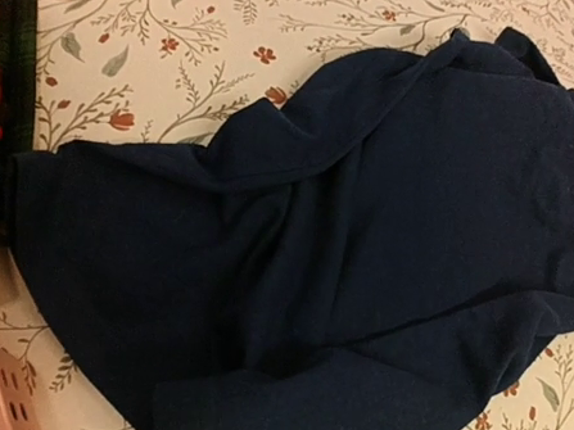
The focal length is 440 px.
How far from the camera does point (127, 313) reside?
0.21 m

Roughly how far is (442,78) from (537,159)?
112 millimetres

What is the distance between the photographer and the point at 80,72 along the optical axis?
0.27 metres

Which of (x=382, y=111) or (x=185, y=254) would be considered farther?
(x=382, y=111)

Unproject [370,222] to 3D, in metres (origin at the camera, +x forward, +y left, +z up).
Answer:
(0.268, -0.052, -0.005)

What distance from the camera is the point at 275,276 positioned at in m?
0.22

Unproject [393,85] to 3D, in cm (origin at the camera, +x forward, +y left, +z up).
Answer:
(28.7, -7.2, 9.0)

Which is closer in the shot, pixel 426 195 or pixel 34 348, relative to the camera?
pixel 34 348

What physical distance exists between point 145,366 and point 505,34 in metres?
0.43

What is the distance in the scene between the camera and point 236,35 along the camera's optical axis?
314 millimetres

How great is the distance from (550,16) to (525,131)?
1.079ft

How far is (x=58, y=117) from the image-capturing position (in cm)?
24.9

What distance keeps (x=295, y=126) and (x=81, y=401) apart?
0.19 metres

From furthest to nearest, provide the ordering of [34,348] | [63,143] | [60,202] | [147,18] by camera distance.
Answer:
[147,18]
[63,143]
[60,202]
[34,348]

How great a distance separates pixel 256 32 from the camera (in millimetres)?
320

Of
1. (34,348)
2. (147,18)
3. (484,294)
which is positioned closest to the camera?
(34,348)

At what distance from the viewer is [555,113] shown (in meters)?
0.33

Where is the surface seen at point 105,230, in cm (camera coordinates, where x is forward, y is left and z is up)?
(22.3, 9.8, -0.7)

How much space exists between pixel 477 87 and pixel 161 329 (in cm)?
29.0

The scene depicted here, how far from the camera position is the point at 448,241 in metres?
0.28

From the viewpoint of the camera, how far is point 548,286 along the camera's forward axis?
0.29 meters

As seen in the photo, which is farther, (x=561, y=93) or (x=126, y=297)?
(x=561, y=93)

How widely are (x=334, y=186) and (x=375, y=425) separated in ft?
0.45
